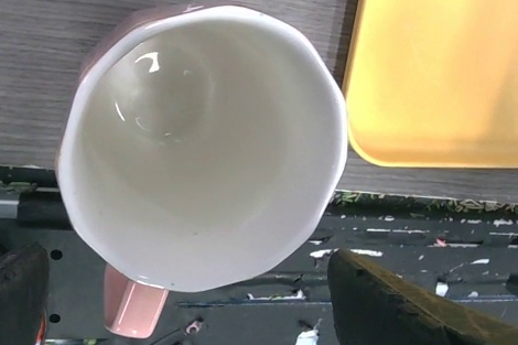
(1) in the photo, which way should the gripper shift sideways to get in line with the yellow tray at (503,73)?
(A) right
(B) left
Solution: A
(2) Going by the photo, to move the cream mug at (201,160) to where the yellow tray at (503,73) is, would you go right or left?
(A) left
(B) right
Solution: B
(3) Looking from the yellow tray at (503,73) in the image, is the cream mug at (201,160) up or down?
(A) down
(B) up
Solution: A
